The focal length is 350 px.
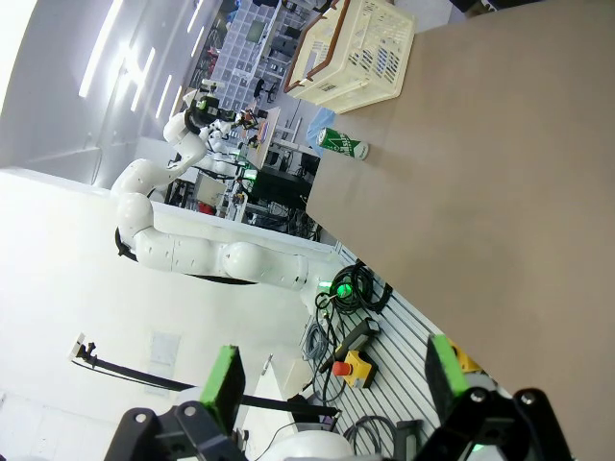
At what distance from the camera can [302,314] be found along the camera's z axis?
1461 mm

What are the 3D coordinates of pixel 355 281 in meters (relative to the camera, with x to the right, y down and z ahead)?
(0.154, 0.110, 0.919)

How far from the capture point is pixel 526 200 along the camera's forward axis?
42.4cm

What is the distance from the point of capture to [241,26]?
4.22 meters

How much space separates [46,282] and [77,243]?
0.806 feet

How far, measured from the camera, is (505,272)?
17.29 inches

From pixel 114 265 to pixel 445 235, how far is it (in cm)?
119.0

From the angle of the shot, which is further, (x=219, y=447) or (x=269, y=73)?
(x=269, y=73)

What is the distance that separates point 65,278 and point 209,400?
1446 millimetres

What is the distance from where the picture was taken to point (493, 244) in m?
0.48

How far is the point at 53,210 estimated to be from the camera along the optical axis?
1149mm

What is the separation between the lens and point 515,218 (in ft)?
1.44

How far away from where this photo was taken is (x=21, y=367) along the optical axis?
1234mm

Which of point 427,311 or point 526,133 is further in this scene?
point 427,311

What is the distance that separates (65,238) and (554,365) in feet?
4.97

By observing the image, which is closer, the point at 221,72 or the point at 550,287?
the point at 550,287

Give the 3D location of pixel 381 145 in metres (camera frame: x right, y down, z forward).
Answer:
(0.234, -0.267, 0.933)
